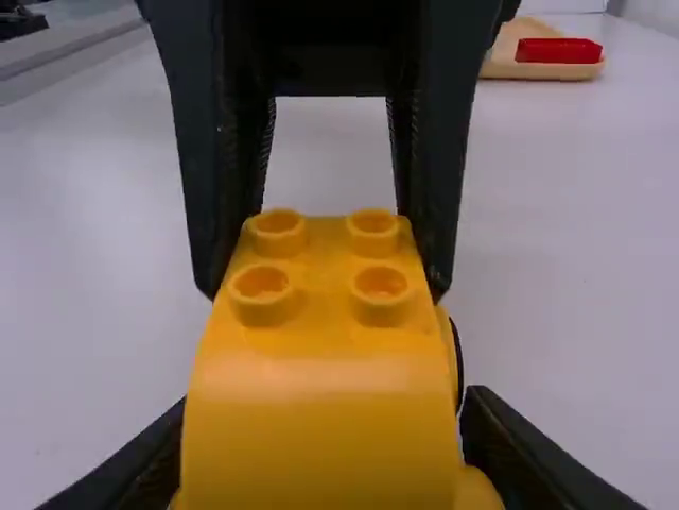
The distance between the camera and the surface at (168, 99) comes out to 0.338 m.
In terms of distance to the camera, between the surface at (308, 189) and the surface at (18, 329) the larger belongs to the surface at (308, 189).
Along the camera's viewing axis, the surface at (462, 80) is 0.070 m out.
The estimated depth of the surface at (98, 351) from the camera is 0.132 m.
As far as I can tell, the surface at (17, 247) is 0.178 m from the camera.
The surface at (500, 236) lies at roughly 0.178 m from the camera.
